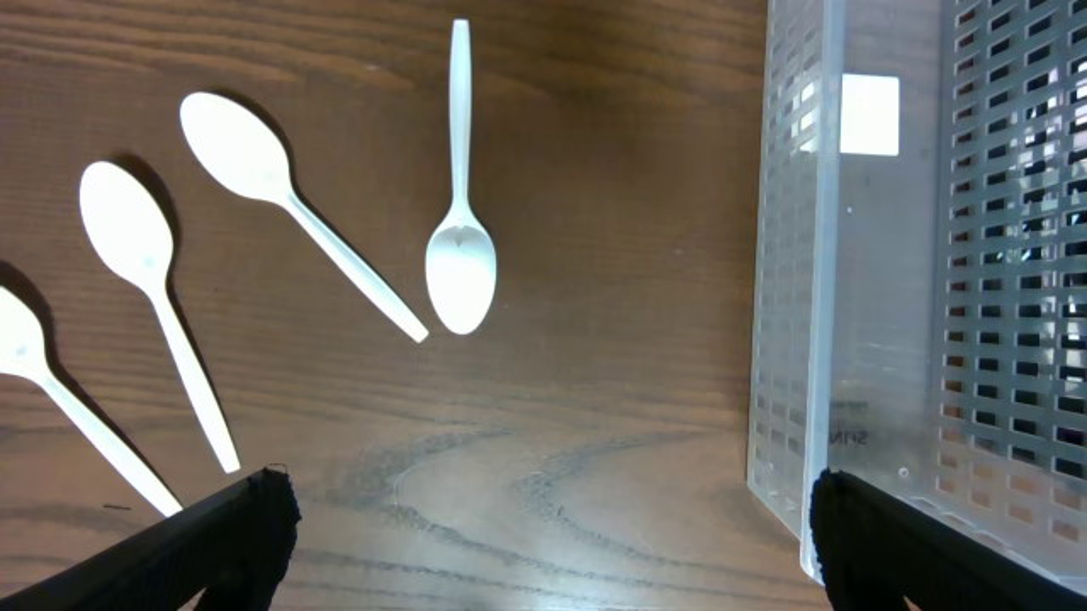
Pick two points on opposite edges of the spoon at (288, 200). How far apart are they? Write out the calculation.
Physical size: about 17.6 cm
Edge pixels: (185, 97), (426, 337)
Size in pixels = sqrt((426 - 185)^2 + (337 - 97)^2) = 340 px
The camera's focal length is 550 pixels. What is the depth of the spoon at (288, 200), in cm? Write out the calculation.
Depth = focal length * physical size / size in pixels = 550 * 17.6 / 340 = 28.5 cm
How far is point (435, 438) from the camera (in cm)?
29.5
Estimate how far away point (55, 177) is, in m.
0.28
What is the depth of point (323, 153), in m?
0.29
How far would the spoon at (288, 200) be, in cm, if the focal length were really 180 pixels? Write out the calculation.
Depth = focal length * physical size / size in pixels = 180 * 17.6 / 340 = 9.3 cm
